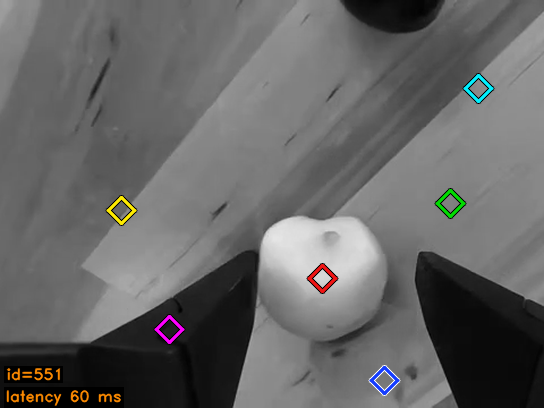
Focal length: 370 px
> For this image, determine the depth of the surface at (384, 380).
That's 3.5 inches.
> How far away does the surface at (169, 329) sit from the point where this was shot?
2.5 inches.
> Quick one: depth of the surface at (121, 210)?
It's about 4.0 inches away.
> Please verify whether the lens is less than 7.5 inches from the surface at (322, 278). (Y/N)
Y
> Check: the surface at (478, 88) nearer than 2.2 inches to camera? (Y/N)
N
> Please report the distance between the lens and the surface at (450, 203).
About 3.9 inches from the camera.
